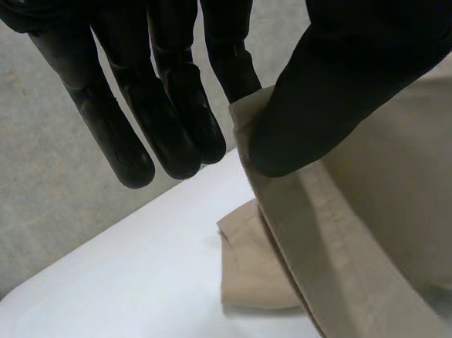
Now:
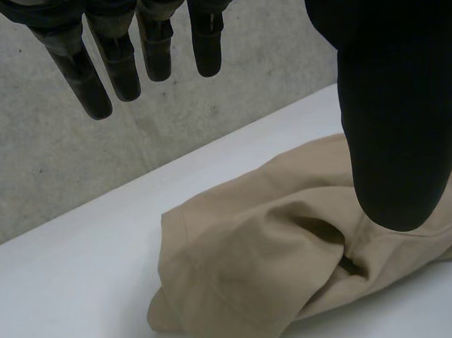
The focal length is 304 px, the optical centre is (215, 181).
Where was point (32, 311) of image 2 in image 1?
[126, 291]
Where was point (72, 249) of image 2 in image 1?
[141, 246]
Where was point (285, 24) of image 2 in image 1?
[294, 35]
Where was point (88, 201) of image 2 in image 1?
[142, 205]
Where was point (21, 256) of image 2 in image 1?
[103, 253]
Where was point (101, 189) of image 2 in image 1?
[152, 195]
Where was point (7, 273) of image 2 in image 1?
[97, 266]
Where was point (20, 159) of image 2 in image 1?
[90, 178]
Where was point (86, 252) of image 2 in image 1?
[152, 247]
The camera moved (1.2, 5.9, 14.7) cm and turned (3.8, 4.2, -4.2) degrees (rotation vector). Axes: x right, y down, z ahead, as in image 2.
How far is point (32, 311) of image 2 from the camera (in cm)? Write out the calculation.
Same point in image 1: (126, 291)
Lens distortion: small
Without the rotation = (126, 291) rotated by (-3.8, -4.2, 4.2) degrees = (89, 310)
Parallax in x = 89 - 32 = 57 px
Pixels from centre = 89 - 215 = -126 px
Depth = (focal length * move right - pixels from centre * move ahead) / parallax = (304 * 1.2 - (-126) * 14.7) / 57 = (364.8 - (-1852.2)) / 57 = 2217 / 57 = 38.9 cm
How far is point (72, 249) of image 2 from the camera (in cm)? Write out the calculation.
Same point in image 1: (141, 246)
Lens distortion: small
Without the rotation = (141, 246) rotated by (-3.8, -4.2, 4.2) degrees = (110, 262)
Parallax in x = 110 - 72 = 38 px
Pixels from centre = 110 - 215 = -105 px
Depth = (focal length * move right - pixels from centre * move ahead) / parallax = (304 * 1.2 - (-105) * 14.7) / 38 = (364.8 - (-1543.5)) / 38 = 1908.3 / 38 = 50.2 cm
